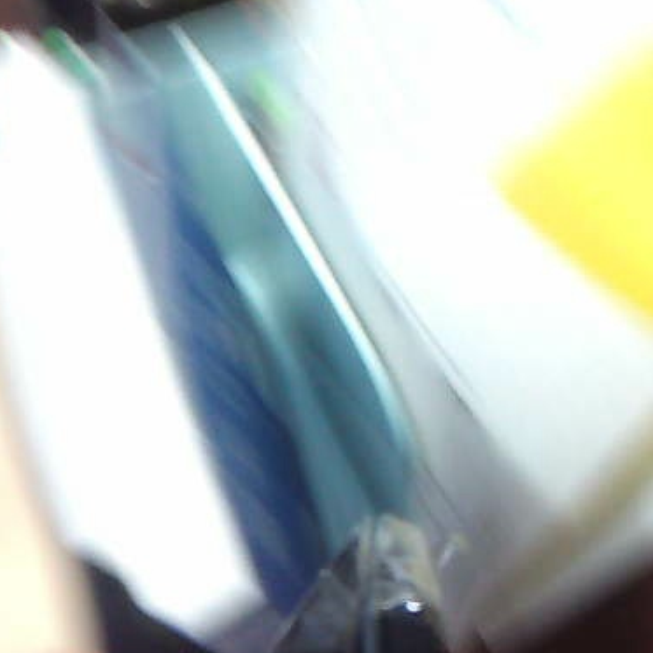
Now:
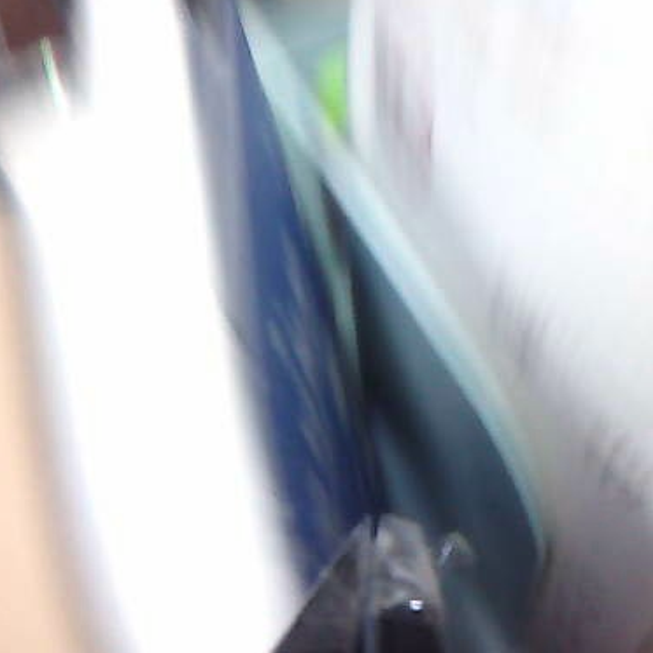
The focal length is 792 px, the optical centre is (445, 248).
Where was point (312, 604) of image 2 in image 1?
on the gripper
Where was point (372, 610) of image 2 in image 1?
on the gripper
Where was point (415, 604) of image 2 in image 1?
on the gripper
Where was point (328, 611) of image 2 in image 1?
on the gripper
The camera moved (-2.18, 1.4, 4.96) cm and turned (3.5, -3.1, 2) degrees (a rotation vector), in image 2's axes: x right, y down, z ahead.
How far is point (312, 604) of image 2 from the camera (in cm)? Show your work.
Same point in image 1: it moves with the camera, so can't triangulate
Estimated depth ~ 8.1 cm
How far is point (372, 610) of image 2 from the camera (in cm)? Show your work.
Same point in image 1: it moves with the camera, so can't triangulate
Estimated depth ~ 8.0 cm
